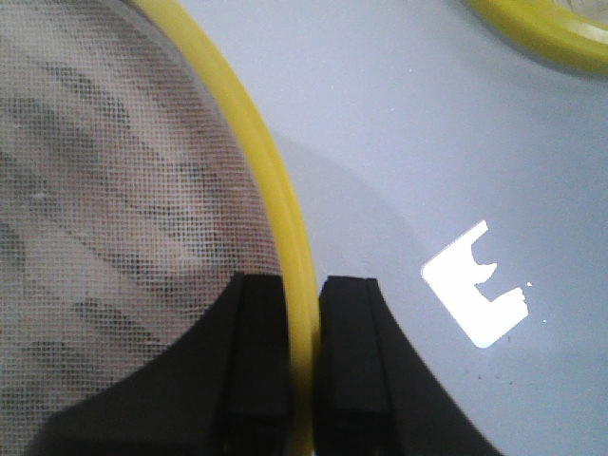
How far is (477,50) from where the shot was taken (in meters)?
0.227

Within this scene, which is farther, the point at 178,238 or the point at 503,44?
the point at 503,44

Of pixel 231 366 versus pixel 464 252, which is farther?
pixel 464 252

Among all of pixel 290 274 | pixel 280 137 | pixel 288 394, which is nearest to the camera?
pixel 288 394

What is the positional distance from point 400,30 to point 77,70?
0.485 ft

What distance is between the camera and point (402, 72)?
0.225 metres

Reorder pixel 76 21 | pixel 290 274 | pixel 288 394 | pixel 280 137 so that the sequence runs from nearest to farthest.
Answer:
pixel 288 394, pixel 290 274, pixel 76 21, pixel 280 137

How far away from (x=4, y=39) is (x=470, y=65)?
19.2 centimetres

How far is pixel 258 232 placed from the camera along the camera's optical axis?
0.468ft

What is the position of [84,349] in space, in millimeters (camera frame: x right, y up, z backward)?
(-71, -46, -152)

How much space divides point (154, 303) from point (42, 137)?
6.5 cm

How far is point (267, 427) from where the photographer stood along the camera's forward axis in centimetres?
7.2

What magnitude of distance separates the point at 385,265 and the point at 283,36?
0.119m

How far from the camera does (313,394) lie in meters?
0.089

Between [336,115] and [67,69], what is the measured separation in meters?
0.117

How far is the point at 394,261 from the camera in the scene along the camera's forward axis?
0.720 ft

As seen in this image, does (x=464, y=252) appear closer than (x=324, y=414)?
No

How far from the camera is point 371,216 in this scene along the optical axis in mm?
220

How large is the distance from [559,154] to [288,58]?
138 mm

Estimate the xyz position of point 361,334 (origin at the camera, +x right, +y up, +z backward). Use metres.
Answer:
(0.011, -0.025, -0.091)

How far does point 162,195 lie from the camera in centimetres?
15.0

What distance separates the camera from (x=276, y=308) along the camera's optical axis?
0.099m

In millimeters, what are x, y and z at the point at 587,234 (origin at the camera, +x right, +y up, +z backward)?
(135, -13, -224)
